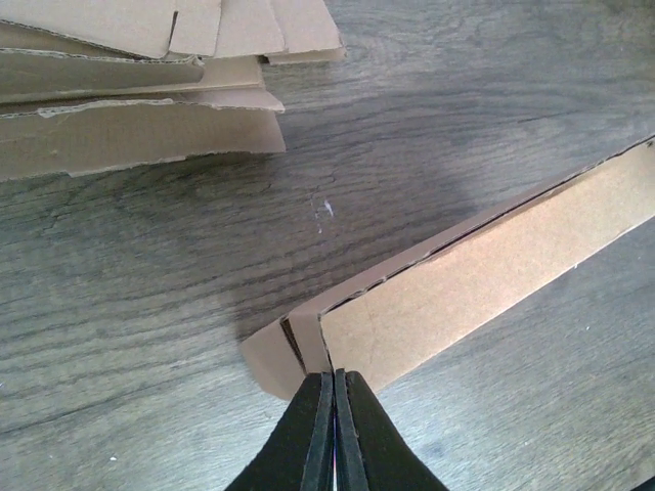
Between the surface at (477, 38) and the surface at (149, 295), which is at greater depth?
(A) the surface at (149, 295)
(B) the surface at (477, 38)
B
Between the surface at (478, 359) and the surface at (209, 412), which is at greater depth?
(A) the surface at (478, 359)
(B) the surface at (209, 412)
A
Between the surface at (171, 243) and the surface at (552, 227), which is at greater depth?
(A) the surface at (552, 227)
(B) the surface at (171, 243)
B
